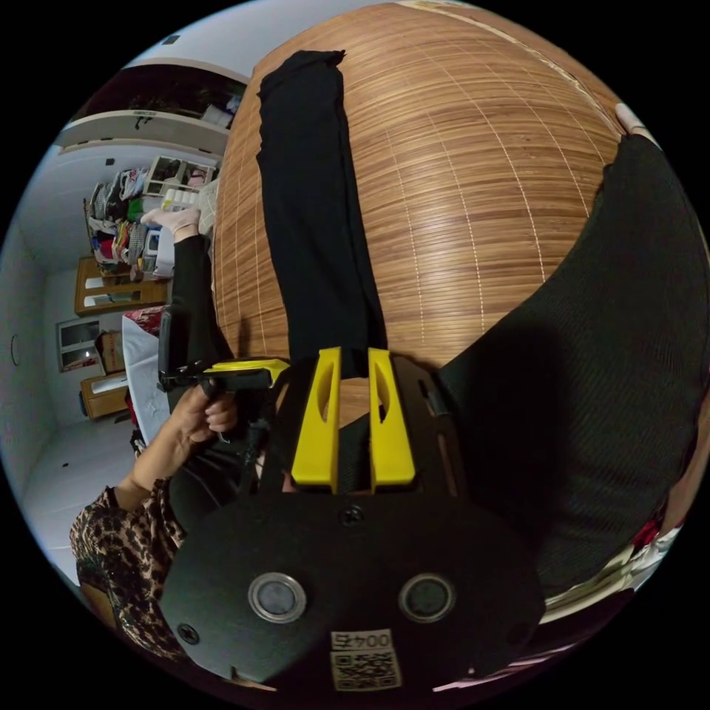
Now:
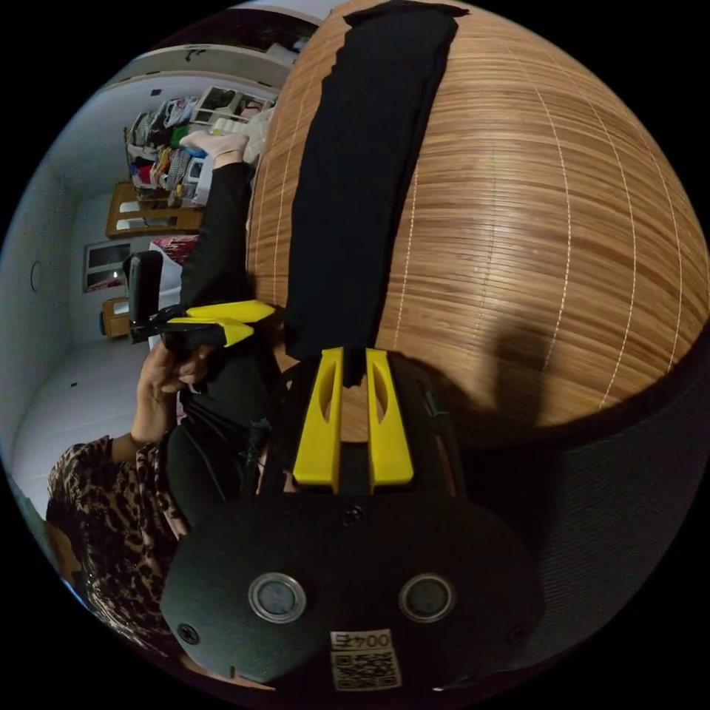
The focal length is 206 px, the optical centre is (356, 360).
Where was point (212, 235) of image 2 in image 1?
[185, 300]
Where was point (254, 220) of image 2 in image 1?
[218, 282]
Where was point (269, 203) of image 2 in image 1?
[227, 267]
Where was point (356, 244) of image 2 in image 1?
[290, 282]
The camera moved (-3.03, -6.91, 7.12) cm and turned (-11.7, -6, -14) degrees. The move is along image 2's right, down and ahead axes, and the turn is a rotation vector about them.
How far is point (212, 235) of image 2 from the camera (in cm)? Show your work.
Match in image 1: (185, 300)
Lens distortion: too large to triangulate
Estimated depth ≈ 34.3 cm
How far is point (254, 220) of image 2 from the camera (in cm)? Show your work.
Match in image 1: (218, 282)
Lens distortion: too large to triangulate
Estimated depth ≈ 30.2 cm
